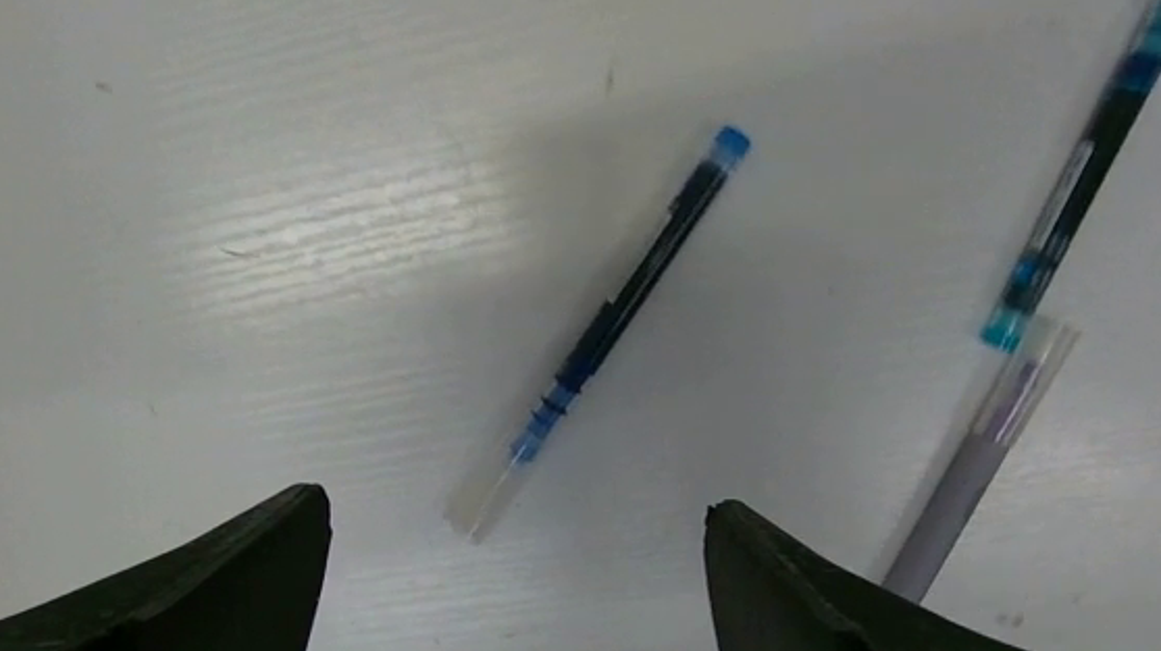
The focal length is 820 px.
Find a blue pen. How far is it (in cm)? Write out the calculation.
Position in the image: (477, 504)
Endpoints: (460, 528), (745, 137)
Apparent size = sqrt((745 - 460)^2 + (528 - 137)^2) = 484 px
Actual size: about 14.3 cm
Depth = focal length * actual size / apparent size = 820 * 14.3 / 484 = 24.2 cm
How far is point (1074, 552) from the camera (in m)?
0.26
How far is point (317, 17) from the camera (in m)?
0.22
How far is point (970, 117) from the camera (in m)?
0.23
